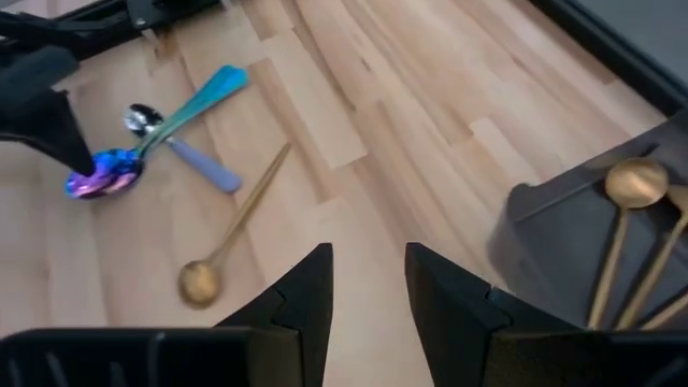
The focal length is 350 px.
Q1. What is the lateral distance, with direction, from the gripper tips to the gold spoon at pixel (199, 283)?
A. 130 mm right B. 130 mm left
A1. B. 130 mm left

Q2. What translation of the gripper, in its own frame, lands the fingertips on the silver spoon at pixel (144, 118)?
A. 223 mm right / 1 mm up / 280 mm forward B. 223 mm left / 1 mm up / 280 mm forward
A2. B. 223 mm left / 1 mm up / 280 mm forward

Q3. What left-right shift would put the TCP in line with the iridescent spoon at pixel (120, 162)?
A. 229 mm left B. 229 mm right
A3. A. 229 mm left

